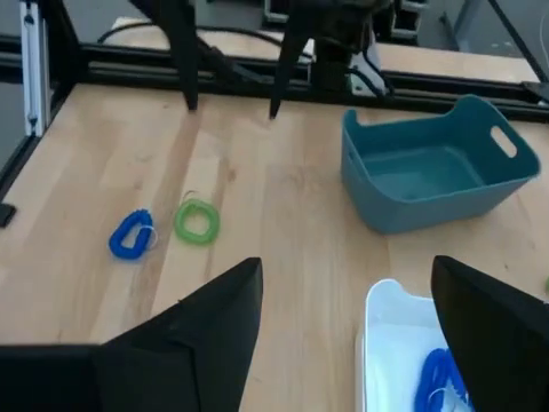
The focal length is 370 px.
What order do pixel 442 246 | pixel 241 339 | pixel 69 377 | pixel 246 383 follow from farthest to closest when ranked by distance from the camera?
pixel 442 246 > pixel 246 383 > pixel 241 339 > pixel 69 377

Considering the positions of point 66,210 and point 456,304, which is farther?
point 66,210

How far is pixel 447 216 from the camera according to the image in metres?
0.40

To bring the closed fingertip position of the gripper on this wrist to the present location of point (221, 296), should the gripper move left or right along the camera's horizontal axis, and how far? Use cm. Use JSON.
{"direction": "left", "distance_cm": 3.2}

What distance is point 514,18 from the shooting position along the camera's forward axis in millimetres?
2419

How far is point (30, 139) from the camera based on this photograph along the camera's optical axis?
48.1 cm

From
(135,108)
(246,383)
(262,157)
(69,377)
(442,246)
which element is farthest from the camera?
(135,108)

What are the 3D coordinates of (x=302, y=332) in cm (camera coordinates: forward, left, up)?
(34.4, -2.7, -11.9)

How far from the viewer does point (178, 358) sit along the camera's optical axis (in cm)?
5.6

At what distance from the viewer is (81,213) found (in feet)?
1.37

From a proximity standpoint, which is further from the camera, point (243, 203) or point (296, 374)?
point (243, 203)

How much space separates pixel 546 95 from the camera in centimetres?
54.1

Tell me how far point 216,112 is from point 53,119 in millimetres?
208

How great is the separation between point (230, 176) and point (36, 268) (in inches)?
8.52

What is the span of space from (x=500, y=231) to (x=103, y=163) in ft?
1.58

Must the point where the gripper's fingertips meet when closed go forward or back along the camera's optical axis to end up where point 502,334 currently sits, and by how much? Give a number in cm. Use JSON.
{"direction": "back", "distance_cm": 3.9}

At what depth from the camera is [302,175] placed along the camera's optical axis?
45.9 cm

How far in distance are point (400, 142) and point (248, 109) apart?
0.708 ft

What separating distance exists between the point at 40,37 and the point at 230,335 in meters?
0.54

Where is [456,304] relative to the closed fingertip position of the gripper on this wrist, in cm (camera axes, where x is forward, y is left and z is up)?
(-2.2, -2.3, -0.5)

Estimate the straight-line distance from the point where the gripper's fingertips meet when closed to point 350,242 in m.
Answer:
0.30

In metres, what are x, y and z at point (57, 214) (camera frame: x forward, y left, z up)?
(0.415, 0.230, -0.009)

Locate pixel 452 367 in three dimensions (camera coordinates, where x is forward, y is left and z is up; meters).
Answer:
(0.318, -0.162, -0.147)

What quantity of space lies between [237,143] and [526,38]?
2668mm

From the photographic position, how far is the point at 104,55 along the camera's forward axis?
0.56m

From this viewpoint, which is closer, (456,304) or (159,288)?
(456,304)

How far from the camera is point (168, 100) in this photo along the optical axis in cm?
53.4
